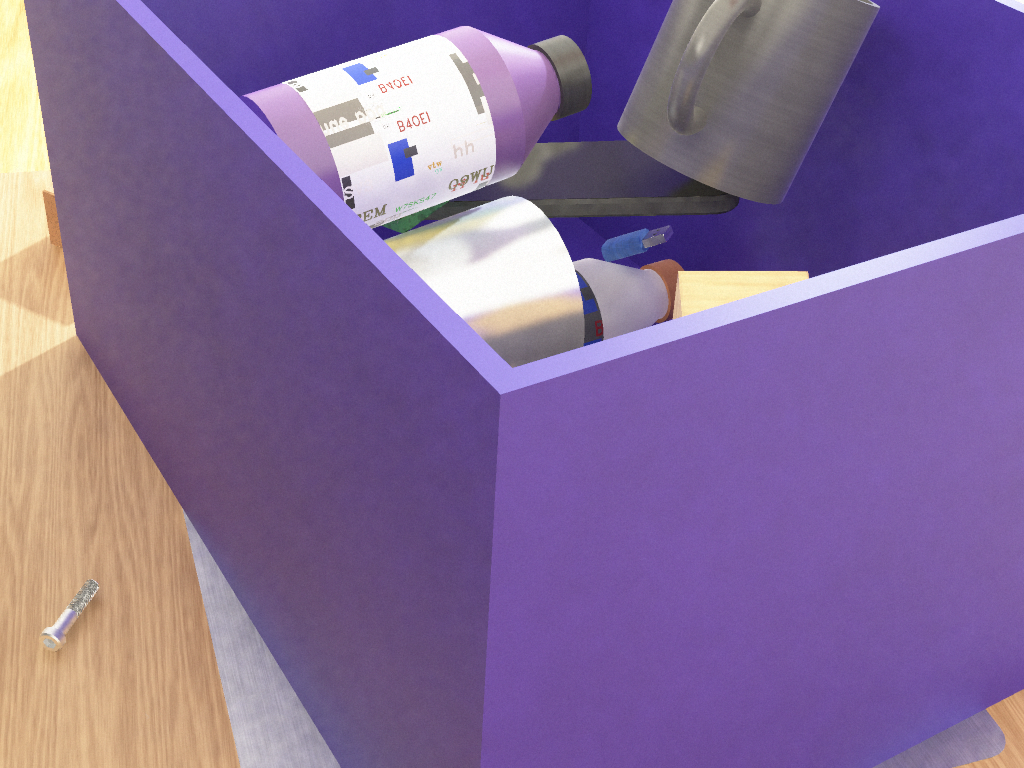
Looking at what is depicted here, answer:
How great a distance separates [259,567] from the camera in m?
0.52

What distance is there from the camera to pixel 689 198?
1.879 ft

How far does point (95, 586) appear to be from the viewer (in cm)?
55.0

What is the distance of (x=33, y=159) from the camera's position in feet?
8.60

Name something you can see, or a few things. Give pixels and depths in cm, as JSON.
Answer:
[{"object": "bolt", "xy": [68, 617], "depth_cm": 53.4}, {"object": "bottle", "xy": [425, 117], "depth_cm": 48.6}]

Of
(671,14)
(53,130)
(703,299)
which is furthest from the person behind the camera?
(53,130)

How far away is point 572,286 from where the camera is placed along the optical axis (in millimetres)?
541

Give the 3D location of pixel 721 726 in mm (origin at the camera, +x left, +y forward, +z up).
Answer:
(-64, 429, -105)

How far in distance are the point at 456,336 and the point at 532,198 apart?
0.28m

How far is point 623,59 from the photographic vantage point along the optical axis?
739mm

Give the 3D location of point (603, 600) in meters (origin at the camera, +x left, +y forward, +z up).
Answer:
(-0.024, 0.362, -0.056)

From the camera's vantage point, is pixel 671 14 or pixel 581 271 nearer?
pixel 671 14

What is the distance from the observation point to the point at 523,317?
0.53 m

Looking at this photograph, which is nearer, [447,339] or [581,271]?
[447,339]

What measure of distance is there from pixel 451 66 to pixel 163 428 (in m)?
0.20

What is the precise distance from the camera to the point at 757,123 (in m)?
0.53

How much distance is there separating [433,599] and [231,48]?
1.233 feet

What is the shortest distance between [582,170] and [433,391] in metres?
0.30
